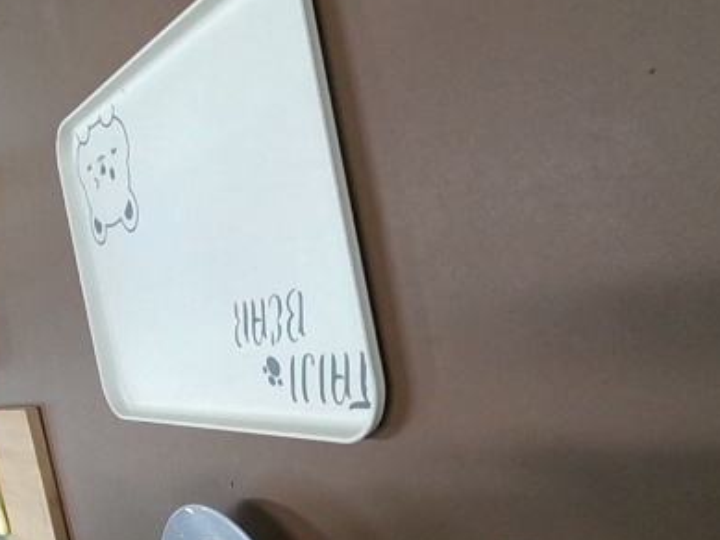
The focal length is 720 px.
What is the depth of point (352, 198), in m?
0.365
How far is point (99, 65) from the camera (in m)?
0.575
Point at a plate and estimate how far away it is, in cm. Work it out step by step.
Position in the image: (206, 185)
Opposite edges: (172, 22), (251, 431)
Size in the image = √((251 - 172)² + (431 - 22)²) = 417 px
Real size ≈ 26.6 cm
Depth = focal length × real size / size in the image = 720 × 26.6 / 417 = 45.9 cm
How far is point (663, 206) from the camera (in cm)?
24.2
